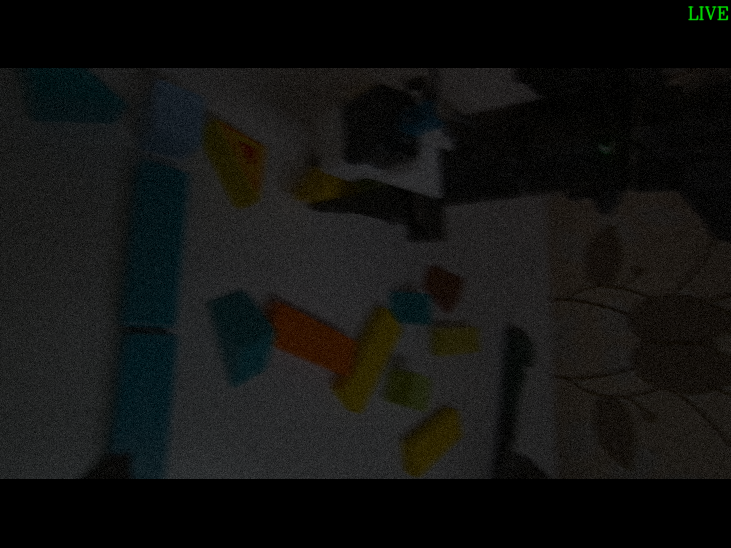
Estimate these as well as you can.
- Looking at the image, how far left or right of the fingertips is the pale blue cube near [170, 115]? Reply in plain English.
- 3.3in left to line up with the pale blue cube near [170, 115].
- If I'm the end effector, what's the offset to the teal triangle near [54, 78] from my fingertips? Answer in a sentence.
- Travel 4.9in left, 3.2in up and 5.2in forward.
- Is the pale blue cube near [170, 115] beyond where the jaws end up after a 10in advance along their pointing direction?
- No
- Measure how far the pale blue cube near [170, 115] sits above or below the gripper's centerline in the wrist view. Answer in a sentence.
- It's 2.4in up.
